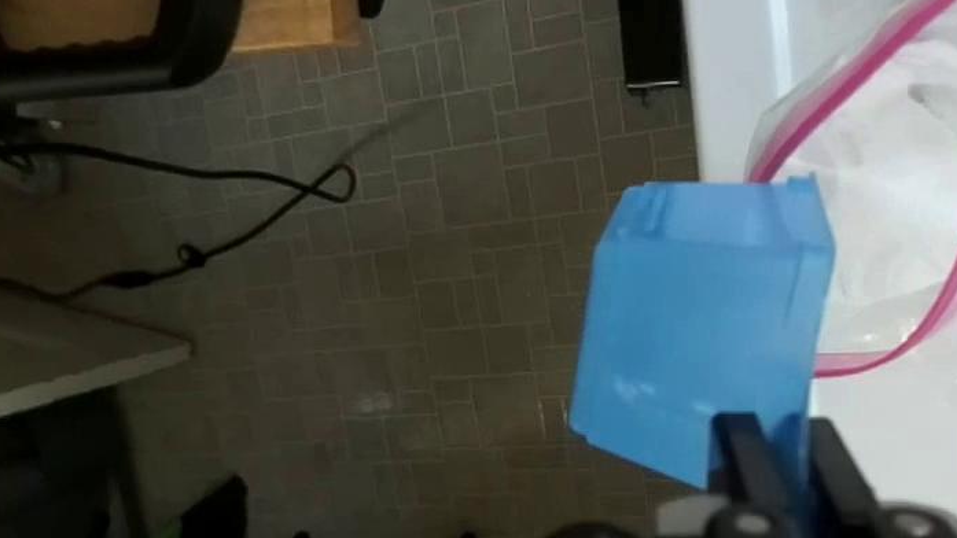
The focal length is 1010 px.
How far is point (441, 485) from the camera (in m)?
1.583
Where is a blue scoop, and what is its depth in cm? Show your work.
Location: (710, 303)
Edge pixels: (680, 482), (724, 183)
Span in pixels = √((724 − 680)² + (482 − 183)²) = 302 px
True span ≈ 5.2 cm
Distance = focal length × true span ÷ span in pixels = 1010 × 5.2 ÷ 302 = 17.4 cm
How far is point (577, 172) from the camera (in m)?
1.384
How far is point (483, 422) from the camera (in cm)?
153.3
